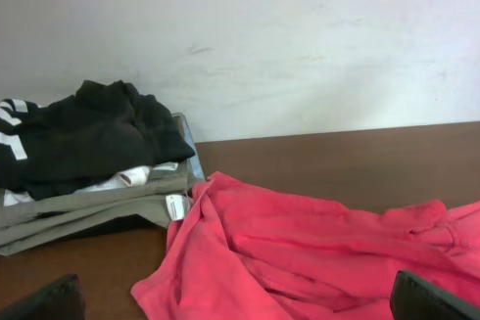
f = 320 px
### Left of the end effector or right of it, where's the small white label located at x=178, y=205?
left

### Work out how far the small white label located at x=178, y=205 is from the camera's viewpoint.
37.5 centimeters

